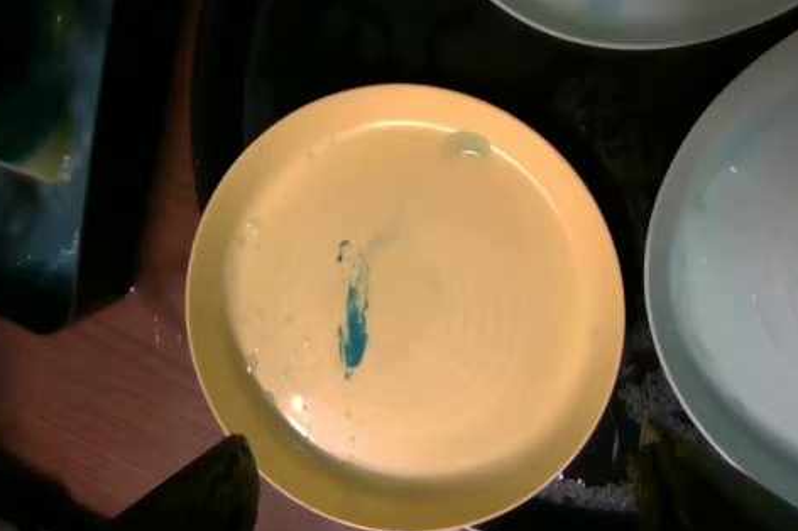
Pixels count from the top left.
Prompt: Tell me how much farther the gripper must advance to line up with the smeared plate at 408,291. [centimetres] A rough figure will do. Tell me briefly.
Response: Approximately 14 centimeters.

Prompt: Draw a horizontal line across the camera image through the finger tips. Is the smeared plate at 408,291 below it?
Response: No.

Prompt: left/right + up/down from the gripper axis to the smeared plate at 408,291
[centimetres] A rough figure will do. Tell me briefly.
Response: Shift 1 centimeter to the left and 4 centimeters down.

